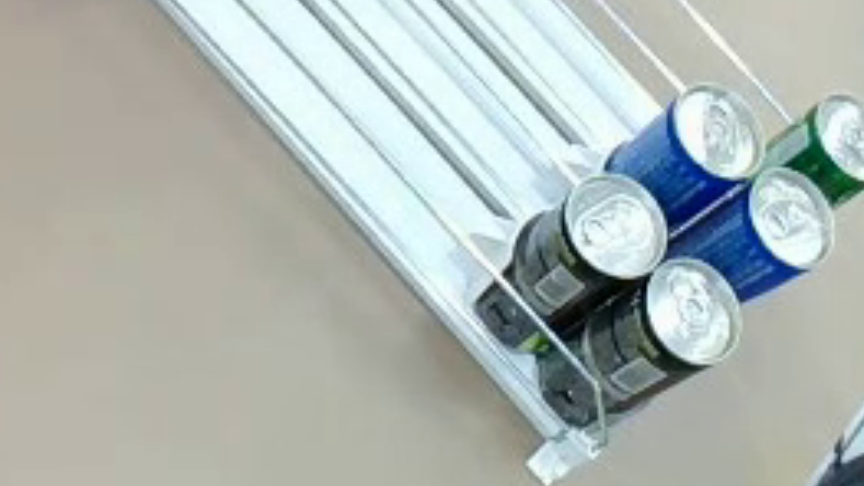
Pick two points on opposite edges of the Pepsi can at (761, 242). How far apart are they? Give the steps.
Physical span ≈ 4.8 cm
Opposite edges: (727, 197), (786, 276)
Apparent span = sqrt((786 - 727)^2 + (276 - 197)^2) = 99 px
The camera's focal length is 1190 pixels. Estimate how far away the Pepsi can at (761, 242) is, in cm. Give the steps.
Distance from the camera = focal length * physical span / apparent span = 1190 * 4.8 / 99 = 57.7 cm
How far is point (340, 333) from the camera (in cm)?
61.2
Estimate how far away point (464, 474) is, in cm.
60.7
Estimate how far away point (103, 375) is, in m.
0.57
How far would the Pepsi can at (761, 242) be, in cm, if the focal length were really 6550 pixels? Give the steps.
Distance from the camera = focal length * physical span / apparent span = 6550 * 4.8 / 99 = 317.6 cm
